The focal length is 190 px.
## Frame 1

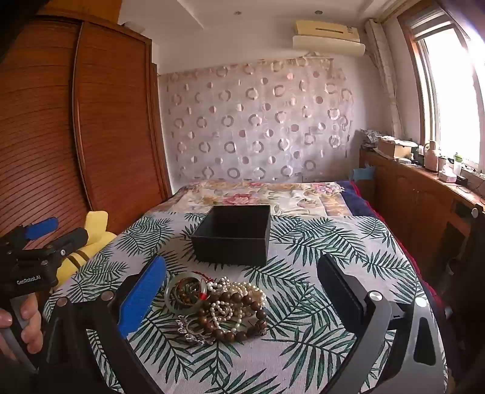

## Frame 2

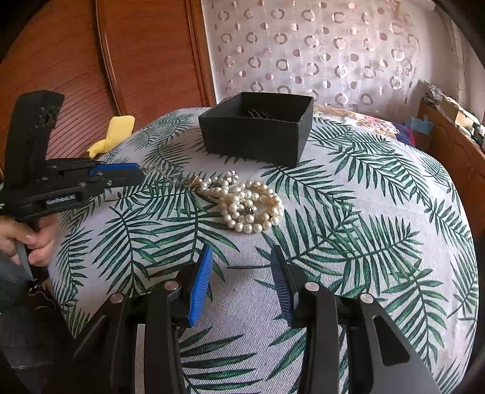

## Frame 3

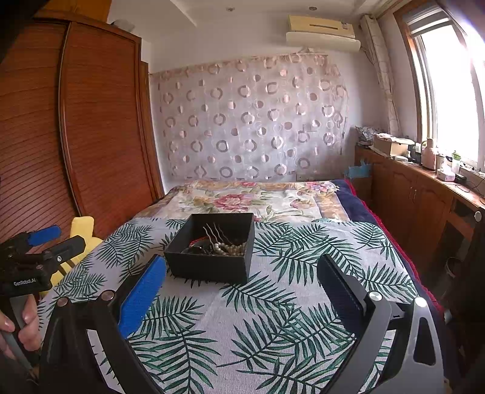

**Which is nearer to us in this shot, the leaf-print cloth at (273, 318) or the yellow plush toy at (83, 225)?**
the leaf-print cloth

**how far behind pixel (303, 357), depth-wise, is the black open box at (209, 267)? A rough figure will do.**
11 centimeters

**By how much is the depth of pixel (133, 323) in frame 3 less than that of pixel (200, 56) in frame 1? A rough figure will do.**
169 centimeters

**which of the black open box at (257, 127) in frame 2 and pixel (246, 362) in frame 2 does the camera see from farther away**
the black open box at (257, 127) in frame 2

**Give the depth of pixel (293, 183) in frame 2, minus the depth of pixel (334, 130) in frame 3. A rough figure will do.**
-164 centimeters

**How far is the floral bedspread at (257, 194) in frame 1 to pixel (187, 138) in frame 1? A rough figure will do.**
138 centimeters

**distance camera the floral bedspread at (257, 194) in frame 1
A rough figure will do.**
139 centimeters

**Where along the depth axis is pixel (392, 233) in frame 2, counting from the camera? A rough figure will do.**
13 centimeters

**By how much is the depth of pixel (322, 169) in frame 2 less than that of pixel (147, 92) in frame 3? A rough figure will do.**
154 centimeters

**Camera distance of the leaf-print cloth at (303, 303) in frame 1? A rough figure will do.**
22 centimeters

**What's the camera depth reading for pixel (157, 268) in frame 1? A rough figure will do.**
10 centimeters

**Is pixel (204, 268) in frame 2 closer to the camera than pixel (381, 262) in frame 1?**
yes

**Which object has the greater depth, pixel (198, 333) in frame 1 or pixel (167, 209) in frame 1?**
pixel (167, 209) in frame 1

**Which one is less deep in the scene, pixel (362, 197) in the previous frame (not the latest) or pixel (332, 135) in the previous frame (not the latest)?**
pixel (362, 197) in the previous frame (not the latest)

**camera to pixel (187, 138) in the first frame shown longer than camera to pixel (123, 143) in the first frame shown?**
yes

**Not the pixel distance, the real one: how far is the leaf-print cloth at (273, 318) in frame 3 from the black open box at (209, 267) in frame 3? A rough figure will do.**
12 centimeters

